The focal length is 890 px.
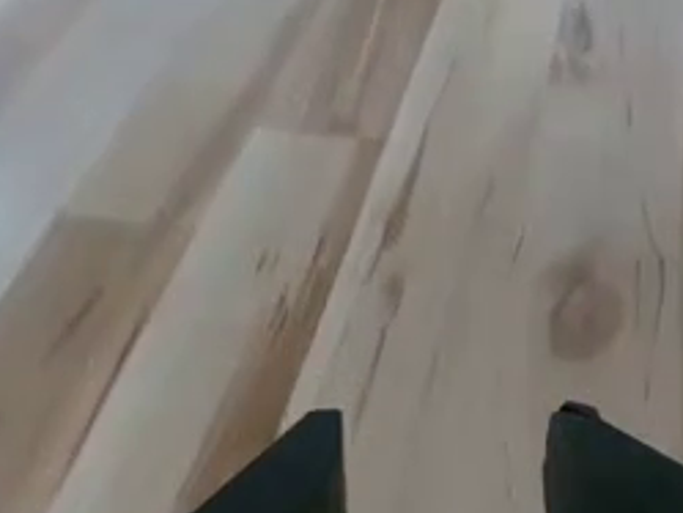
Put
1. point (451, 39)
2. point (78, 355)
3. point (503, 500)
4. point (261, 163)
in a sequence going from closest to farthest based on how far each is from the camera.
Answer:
point (503, 500)
point (78, 355)
point (261, 163)
point (451, 39)

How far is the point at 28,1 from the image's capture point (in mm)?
356

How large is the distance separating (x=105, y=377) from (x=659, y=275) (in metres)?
0.14

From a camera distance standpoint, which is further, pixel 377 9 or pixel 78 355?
pixel 377 9

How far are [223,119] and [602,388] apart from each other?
152mm

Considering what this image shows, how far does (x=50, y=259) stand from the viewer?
254mm

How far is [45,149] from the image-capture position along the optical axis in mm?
290

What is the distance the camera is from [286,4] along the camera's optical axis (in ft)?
1.11

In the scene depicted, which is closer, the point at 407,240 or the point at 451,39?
the point at 407,240

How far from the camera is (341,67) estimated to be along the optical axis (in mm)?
308

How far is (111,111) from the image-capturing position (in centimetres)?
30.2

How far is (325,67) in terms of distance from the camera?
308 mm

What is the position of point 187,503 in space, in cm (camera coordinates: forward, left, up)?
(19.6, 3.4, -5.5)

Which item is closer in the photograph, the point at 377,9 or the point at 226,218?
the point at 226,218

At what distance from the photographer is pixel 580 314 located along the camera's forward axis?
224 mm

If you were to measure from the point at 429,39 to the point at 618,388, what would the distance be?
15.6 centimetres

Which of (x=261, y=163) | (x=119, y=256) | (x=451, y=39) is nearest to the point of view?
(x=119, y=256)

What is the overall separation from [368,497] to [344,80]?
0.16 metres

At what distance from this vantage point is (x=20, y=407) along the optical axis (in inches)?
8.63

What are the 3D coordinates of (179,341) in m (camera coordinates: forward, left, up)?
(0.229, 0.041, -0.022)

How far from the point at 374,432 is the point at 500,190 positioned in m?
0.09

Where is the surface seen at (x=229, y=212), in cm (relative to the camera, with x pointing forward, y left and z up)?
(26.2, 3.3, 1.3)

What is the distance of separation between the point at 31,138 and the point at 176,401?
12.4 centimetres
